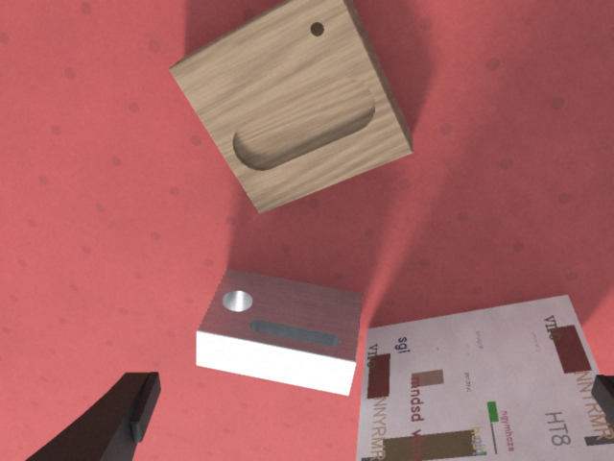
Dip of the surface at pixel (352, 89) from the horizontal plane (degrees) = 0 degrees
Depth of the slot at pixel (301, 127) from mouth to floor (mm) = 4 mm
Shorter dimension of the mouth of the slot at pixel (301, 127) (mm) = 23 mm
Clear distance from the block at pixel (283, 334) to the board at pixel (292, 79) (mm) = 50 mm
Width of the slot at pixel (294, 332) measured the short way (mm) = 8 mm
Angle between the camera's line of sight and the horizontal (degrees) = 57 degrees
